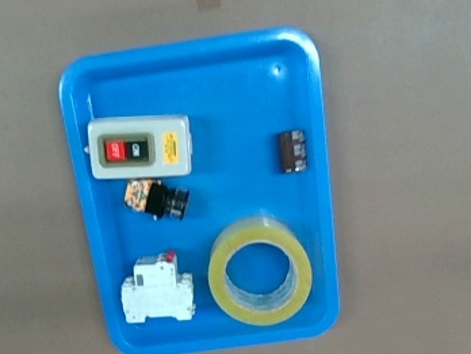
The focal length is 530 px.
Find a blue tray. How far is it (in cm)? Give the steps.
Location: (232, 90)
Endpoints: (184, 43), (224, 348)
Span in the image = √((224 − 184)² + (348 − 43)²) = 308 px
Actual span ≈ 33.4 cm
Distance = focal length × actual span / span in the image = 530 × 33.4 / 308 = 57.5 cm
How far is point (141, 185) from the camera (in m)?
0.557
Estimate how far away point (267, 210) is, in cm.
59.0
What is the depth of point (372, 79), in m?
0.548
